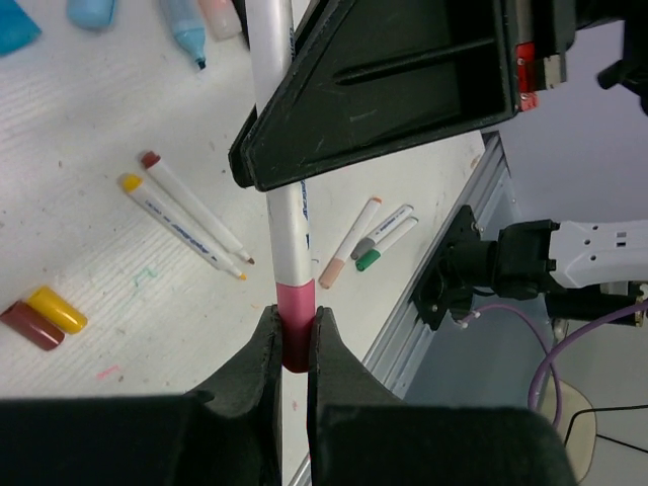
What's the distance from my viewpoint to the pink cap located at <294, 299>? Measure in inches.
Around 4.9 inches.
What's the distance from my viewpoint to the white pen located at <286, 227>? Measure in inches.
Around 4.6 inches.
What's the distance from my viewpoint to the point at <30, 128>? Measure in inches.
Around 8.4 inches.
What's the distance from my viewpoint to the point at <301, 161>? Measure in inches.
Around 4.2 inches.
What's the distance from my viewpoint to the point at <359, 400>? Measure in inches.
Around 2.8 inches.
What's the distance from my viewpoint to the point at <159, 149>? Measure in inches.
Around 10.5 inches.
